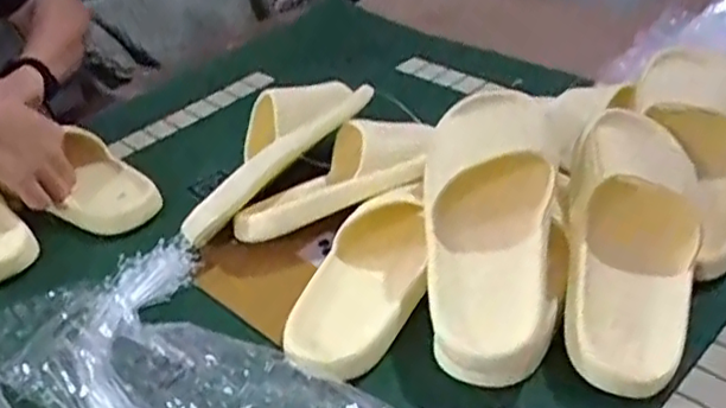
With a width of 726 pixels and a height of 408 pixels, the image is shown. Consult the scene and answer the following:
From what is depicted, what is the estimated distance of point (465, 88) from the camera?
0.929 meters

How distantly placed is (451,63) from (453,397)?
473 mm

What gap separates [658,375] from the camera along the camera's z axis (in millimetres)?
533

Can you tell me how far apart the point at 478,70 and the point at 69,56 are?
0.527 meters

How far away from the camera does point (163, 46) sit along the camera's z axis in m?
1.210

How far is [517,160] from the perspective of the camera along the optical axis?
53.9 cm

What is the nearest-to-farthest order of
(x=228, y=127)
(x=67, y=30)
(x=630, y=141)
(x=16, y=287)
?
1. (x=630, y=141)
2. (x=16, y=287)
3. (x=228, y=127)
4. (x=67, y=30)

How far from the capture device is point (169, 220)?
730 mm

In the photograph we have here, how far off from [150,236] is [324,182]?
180 mm

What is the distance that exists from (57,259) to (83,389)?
22.5 cm

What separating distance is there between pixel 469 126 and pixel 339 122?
13.2cm

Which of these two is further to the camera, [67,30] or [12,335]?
[67,30]

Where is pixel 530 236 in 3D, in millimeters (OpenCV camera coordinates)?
(126, 24, 555)

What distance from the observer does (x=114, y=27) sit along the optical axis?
120.6 cm

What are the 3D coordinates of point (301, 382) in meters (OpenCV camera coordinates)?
(-0.044, 0.127, 0.528)

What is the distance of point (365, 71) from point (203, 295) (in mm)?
435

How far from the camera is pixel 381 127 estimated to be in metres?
0.674

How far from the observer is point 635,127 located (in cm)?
62.3

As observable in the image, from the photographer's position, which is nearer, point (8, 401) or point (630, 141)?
point (8, 401)

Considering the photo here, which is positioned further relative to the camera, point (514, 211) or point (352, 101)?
point (352, 101)

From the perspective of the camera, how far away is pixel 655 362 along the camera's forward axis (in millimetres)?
532

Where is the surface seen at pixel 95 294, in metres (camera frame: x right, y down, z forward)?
(-0.215, 0.073, 0.594)

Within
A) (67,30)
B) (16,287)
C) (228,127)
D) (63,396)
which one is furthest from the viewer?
(67,30)
